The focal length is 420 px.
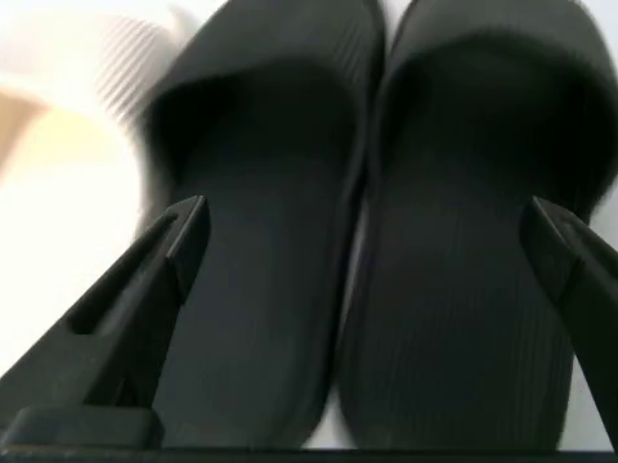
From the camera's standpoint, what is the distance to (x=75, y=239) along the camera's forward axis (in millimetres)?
235

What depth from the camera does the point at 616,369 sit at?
78 mm

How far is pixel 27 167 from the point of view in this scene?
258mm

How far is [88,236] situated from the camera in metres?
0.234

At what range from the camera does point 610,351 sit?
8.0 cm

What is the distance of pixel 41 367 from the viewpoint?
70mm

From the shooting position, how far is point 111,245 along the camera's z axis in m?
0.228

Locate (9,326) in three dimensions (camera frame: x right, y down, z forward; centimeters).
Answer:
(-14.8, 4.7, 21.9)

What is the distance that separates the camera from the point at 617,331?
7.8 centimetres

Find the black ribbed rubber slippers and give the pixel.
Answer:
(470, 309)
